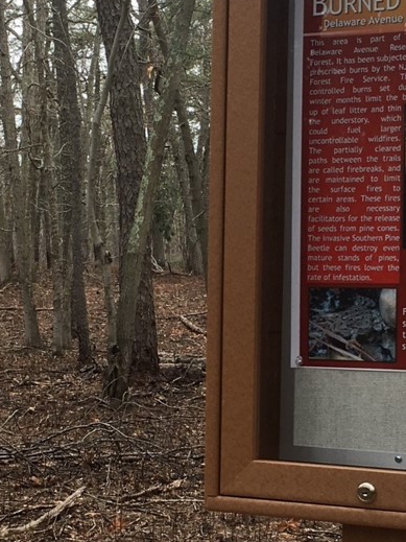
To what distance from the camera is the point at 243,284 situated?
6.99 feet

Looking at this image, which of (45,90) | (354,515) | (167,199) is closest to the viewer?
(354,515)

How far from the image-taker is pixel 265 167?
2.15 metres

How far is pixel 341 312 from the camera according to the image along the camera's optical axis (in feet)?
6.90

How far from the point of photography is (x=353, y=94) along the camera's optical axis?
209cm

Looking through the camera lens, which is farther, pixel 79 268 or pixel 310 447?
pixel 79 268

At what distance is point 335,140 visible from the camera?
2.12 metres

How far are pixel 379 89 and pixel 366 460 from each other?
0.77 m

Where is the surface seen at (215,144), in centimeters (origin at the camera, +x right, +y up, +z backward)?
(3, 27, -217)

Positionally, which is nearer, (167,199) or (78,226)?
(78,226)

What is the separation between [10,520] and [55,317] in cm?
883

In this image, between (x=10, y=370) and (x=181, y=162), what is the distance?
43.5 ft

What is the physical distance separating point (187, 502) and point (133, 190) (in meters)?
5.36

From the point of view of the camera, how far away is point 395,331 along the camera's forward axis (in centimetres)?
204

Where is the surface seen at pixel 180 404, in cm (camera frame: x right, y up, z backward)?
(-24, -143, -1066)

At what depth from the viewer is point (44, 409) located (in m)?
10.7

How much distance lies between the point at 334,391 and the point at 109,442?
22.9 ft

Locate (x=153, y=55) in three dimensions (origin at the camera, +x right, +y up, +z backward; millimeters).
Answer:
(-605, 2690, -12750)

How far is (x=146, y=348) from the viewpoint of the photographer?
39.0 feet

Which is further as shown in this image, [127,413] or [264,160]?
[127,413]

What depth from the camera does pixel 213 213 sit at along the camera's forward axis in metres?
2.16

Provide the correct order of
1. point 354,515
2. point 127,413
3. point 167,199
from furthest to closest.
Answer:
1. point 167,199
2. point 127,413
3. point 354,515

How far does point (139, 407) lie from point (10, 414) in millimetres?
1328
